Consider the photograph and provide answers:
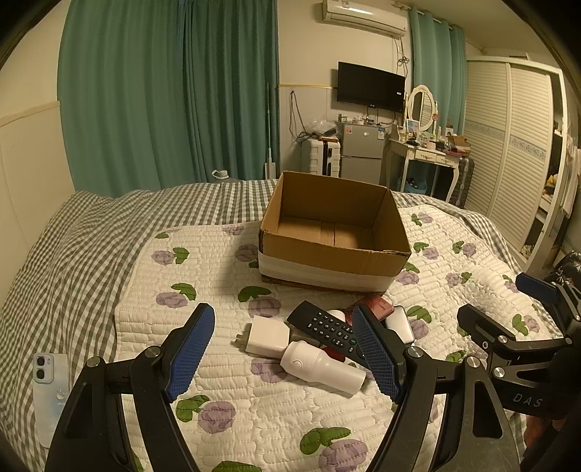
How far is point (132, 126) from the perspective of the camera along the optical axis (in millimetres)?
1007

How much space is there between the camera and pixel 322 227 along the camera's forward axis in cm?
47.1

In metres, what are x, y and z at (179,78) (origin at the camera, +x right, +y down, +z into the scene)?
(-0.986, -1.651, 1.527)

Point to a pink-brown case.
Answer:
[374, 305]

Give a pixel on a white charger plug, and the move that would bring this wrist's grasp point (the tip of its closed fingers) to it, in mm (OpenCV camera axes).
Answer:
(267, 336), offset (-18, 75, 136)

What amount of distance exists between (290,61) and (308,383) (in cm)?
239.2

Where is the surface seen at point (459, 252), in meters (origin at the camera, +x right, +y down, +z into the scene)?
(0.422, 0.007, 0.409)

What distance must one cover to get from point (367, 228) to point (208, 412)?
454mm

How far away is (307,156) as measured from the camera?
1842 mm

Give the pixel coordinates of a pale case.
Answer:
(49, 392)

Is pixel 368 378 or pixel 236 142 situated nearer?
pixel 368 378

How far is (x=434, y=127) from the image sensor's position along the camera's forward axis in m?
1.775

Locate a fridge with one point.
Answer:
[363,153]

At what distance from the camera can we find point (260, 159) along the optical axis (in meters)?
2.217

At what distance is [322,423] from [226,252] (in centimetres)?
32.8

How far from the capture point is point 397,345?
0.250 feet

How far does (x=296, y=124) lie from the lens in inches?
77.32

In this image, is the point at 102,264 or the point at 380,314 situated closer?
the point at 380,314

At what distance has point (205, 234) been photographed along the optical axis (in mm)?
442

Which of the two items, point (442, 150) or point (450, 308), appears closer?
point (450, 308)

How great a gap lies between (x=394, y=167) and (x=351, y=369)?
7.563ft

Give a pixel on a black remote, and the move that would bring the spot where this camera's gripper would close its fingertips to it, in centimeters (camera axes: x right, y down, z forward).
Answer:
[327, 327], offset (5.8, 6.4, 13.6)
